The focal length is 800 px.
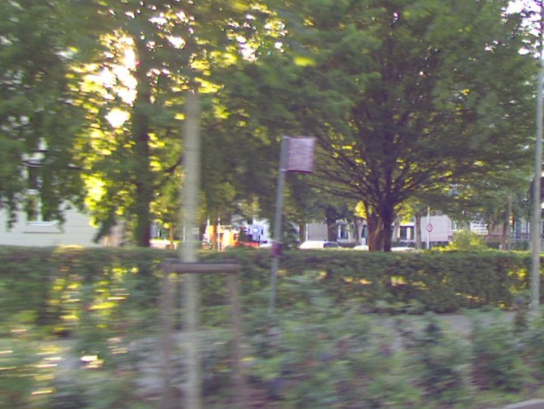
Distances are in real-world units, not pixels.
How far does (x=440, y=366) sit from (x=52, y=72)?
840cm

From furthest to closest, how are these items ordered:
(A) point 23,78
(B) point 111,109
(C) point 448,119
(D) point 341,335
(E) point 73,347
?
1. (C) point 448,119
2. (A) point 23,78
3. (B) point 111,109
4. (D) point 341,335
5. (E) point 73,347

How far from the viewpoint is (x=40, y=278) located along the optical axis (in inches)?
436

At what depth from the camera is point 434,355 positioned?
9.07 m

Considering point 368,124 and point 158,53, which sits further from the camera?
point 368,124

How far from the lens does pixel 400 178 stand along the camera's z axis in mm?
21453

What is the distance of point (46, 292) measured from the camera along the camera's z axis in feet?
38.9

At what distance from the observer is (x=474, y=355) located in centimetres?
809

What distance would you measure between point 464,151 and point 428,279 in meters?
3.47

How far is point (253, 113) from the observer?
13535 mm

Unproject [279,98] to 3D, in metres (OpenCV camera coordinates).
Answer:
(0.14, -1.81, 14.40)

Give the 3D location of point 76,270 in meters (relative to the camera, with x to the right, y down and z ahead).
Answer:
(-2.77, 0.91, 11.43)

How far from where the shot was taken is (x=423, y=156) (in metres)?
18.9

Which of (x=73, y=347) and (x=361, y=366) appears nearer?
(x=73, y=347)

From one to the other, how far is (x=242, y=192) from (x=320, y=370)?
26.0 ft

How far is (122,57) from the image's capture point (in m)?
6.40

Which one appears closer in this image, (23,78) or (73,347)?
(73,347)

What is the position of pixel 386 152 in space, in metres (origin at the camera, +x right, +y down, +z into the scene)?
(3.01, -1.29, 20.98)

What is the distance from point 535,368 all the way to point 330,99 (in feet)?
22.9

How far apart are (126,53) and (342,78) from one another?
946cm

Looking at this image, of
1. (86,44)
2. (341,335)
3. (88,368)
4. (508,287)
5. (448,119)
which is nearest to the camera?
(86,44)

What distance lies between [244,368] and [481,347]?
2.41m

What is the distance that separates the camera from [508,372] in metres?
7.96
